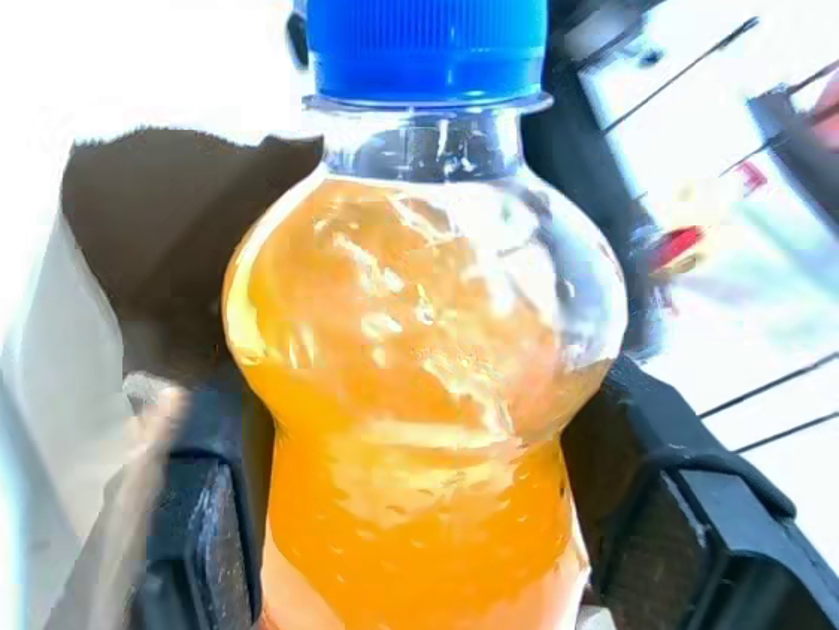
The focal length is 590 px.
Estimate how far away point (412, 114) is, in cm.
6.3
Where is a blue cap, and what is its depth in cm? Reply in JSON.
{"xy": [439, 33], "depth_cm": 5.9}
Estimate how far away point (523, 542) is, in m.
0.079
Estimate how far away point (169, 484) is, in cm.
6.3
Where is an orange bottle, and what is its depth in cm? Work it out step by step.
Position in the image: (426, 305)
Edges: (224, 320), (624, 320)
Size in the image = 624 − 224 = 400 px
Actual size ≈ 5.0 cm
Depth = focal length × actual size / size in the image = 590 × 5.0 / 400 = 7.4 cm
